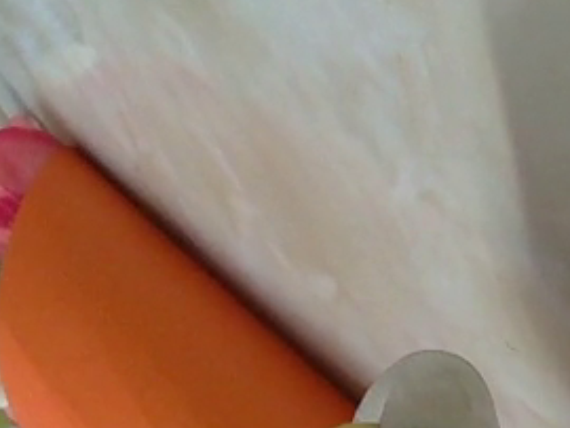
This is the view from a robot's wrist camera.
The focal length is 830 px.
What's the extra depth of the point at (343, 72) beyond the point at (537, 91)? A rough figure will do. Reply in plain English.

Just about 0.03m.

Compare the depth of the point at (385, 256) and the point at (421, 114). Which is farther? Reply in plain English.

The point at (385, 256) sits farther back.

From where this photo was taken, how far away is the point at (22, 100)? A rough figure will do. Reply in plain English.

About 0.33m.

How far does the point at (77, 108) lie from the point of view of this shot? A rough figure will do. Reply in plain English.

It's 0.27m away.

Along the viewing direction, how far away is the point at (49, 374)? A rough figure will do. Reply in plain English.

It's 0.25m away.

